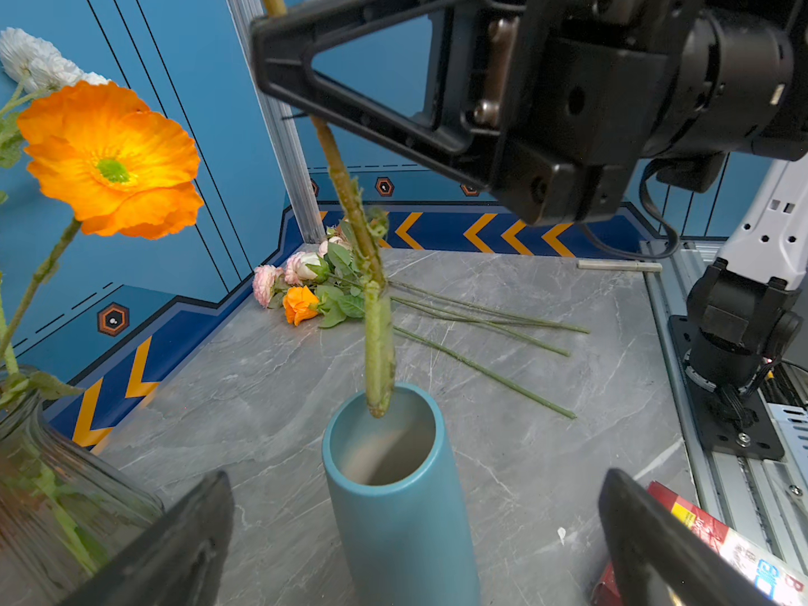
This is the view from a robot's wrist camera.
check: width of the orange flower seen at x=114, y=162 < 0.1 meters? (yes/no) yes
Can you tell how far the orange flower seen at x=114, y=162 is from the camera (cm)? 16.7 centimeters
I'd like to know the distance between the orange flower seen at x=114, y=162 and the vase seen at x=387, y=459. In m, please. 0.224 meters
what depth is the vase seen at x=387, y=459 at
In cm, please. 26.4 centimeters
